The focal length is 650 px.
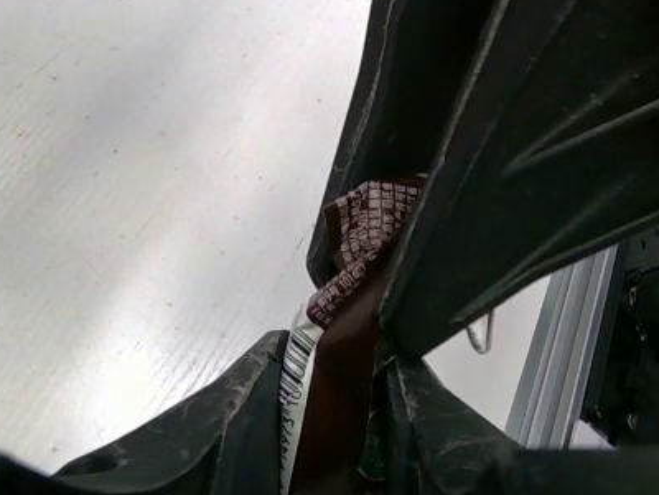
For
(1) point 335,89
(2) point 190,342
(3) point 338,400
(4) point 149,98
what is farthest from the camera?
(1) point 335,89

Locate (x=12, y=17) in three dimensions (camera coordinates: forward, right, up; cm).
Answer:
(27.6, -13.1, 9.5)

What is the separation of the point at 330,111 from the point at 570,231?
0.250 metres

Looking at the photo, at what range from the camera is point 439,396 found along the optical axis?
10.1cm

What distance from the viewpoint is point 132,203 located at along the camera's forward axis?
0.918ft

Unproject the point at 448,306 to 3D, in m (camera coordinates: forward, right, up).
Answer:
(0.113, 0.021, -0.010)

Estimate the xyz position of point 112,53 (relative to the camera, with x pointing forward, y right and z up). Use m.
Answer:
(0.296, -0.096, 0.086)

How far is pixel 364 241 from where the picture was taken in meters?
0.126

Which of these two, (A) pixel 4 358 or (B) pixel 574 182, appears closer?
(B) pixel 574 182

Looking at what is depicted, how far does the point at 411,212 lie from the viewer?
11.9 cm

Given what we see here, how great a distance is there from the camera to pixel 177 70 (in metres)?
0.311

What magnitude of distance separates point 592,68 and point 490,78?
1.7cm

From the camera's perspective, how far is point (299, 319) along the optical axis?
0.130 metres

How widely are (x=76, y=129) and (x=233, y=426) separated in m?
0.221

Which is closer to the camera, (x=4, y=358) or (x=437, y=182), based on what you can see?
(x=437, y=182)

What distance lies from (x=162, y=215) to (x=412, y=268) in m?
0.198

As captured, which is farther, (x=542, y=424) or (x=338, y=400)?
(x=542, y=424)

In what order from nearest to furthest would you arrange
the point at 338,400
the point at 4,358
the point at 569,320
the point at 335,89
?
1. the point at 338,400
2. the point at 4,358
3. the point at 335,89
4. the point at 569,320

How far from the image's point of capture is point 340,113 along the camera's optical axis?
0.358 meters

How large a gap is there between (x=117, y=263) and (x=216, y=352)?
55mm

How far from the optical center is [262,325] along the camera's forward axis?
0.967 feet

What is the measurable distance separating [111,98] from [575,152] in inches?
9.07

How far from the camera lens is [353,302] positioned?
0.408ft
